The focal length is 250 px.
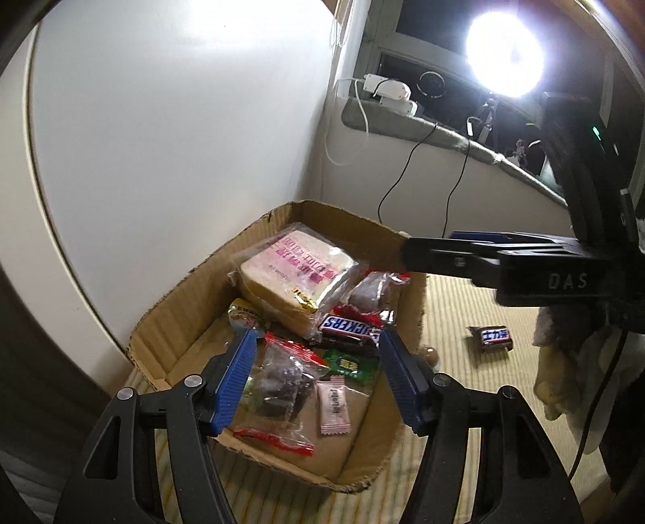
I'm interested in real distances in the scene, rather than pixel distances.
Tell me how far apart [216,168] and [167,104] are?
10.7 cm

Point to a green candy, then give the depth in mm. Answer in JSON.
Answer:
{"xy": [351, 365], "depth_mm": 198}

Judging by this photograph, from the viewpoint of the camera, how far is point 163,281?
204 mm

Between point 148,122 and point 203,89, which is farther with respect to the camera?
point 203,89

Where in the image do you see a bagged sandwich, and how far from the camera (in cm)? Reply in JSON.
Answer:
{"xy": [290, 278], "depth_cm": 21.0}

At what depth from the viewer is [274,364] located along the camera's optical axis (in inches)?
6.13

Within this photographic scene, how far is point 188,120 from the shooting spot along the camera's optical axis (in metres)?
0.159

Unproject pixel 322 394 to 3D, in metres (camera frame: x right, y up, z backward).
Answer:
(0.004, -0.096, -0.172)

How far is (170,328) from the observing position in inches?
6.23

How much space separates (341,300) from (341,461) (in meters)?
0.144

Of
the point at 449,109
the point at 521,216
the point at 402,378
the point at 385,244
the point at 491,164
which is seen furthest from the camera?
the point at 449,109

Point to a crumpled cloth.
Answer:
(564, 383)

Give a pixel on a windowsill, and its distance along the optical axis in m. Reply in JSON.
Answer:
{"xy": [444, 133], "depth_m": 0.492}

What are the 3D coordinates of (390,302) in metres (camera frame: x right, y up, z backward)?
(0.072, -0.034, -0.238)

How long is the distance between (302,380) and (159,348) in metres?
0.107

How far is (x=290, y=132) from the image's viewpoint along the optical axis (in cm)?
39.7

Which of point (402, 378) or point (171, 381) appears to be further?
point (171, 381)

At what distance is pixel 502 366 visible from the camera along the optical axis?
0.226m

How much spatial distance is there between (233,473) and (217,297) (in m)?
0.147

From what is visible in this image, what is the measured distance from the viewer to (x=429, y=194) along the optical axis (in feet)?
1.916

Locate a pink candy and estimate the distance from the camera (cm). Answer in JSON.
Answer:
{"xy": [335, 407], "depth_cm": 16.5}

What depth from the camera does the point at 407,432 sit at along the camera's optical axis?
0.163 m

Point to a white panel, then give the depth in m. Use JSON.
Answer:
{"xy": [182, 121], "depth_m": 0.152}
